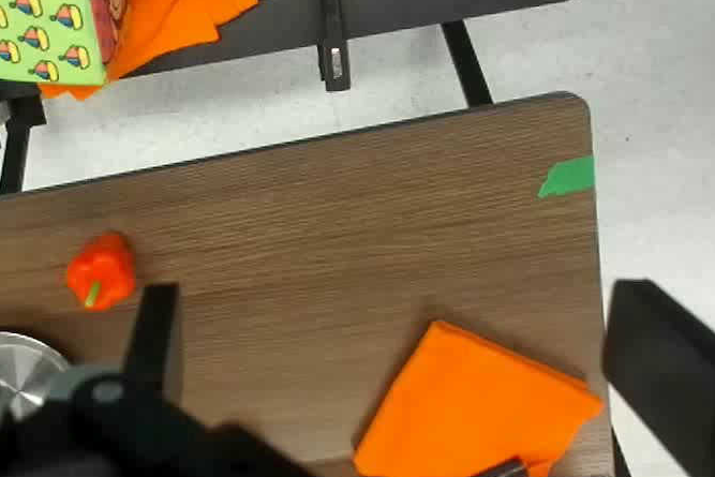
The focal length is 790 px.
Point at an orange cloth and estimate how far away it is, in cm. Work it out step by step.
Location: (461, 408)
Edge pixels: (385, 390), (557, 462)
Size in the image = sqrt((557 - 385)^2 + (462 - 390)^2) = 186 px
True size: about 16.0 cm
Depth = focal length * true size / size in the image = 790 * 16.0 / 186 = 68.0 cm
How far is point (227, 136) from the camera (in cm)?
131.3
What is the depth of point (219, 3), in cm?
55.6
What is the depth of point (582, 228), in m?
0.61
